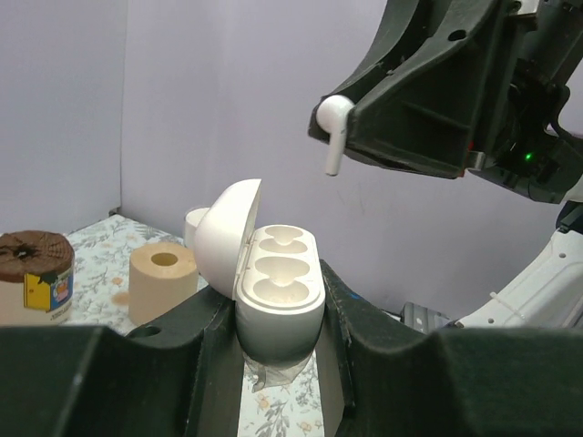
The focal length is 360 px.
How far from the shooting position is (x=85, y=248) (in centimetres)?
72.8

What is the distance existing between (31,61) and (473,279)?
907mm

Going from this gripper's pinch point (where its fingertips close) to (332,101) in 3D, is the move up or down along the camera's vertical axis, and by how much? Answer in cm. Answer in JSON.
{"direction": "up", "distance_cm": 6.6}

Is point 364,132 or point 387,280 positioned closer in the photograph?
point 364,132

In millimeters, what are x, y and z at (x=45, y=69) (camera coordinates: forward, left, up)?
(632, 428, 272)

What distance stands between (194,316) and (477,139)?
7.06 inches

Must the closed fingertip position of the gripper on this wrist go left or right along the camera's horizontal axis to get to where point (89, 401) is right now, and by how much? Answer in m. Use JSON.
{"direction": "left", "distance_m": 0.017}

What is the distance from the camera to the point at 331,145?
14.3 centimetres

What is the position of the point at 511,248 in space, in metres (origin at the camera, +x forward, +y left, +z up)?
(0.666, -0.428, -0.051)

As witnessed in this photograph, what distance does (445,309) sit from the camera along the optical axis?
0.748 meters

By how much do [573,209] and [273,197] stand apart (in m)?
0.515

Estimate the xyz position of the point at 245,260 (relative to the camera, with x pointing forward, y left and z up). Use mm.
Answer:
(109, 12, -12)

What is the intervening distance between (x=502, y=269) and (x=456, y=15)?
0.642m

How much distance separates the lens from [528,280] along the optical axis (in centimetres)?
44.3

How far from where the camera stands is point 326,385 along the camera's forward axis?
9.3cm

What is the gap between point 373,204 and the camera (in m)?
0.718

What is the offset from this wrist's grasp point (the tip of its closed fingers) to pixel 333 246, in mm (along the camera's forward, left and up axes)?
(626, -109, -35)

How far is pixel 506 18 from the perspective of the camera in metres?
0.179

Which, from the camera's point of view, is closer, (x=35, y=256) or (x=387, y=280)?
(x=35, y=256)

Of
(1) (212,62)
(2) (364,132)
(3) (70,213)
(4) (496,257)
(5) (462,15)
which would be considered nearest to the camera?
(2) (364,132)

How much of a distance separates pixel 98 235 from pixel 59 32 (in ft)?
1.311

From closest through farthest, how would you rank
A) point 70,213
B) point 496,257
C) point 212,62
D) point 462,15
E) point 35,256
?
point 462,15
point 35,256
point 496,257
point 212,62
point 70,213

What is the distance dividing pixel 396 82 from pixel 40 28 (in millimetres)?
702

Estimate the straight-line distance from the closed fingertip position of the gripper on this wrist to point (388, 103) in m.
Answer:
0.081

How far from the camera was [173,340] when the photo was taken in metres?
0.065

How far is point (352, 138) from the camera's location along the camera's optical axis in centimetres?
14.0

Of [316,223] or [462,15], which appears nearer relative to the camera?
[462,15]
